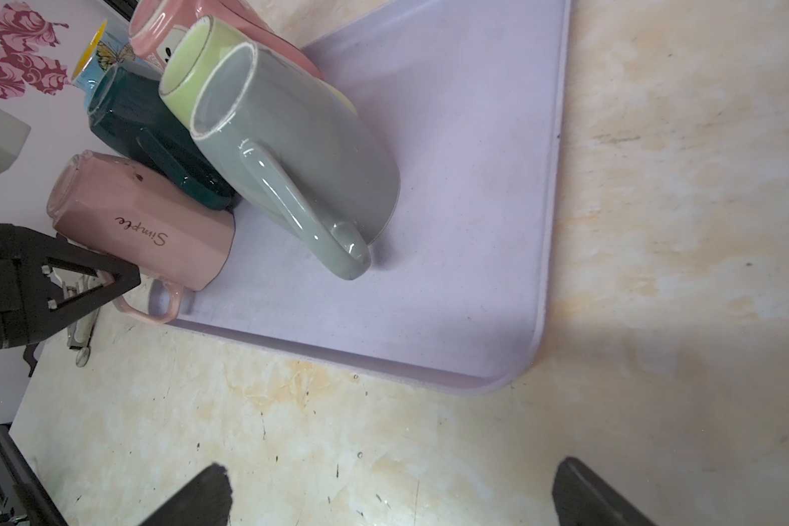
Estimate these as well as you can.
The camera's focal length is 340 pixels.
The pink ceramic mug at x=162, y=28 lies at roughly 23.4 centimetres from the camera.
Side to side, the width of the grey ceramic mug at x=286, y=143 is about 6.9 centimetres.
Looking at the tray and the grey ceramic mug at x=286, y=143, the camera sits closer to the grey ceramic mug.
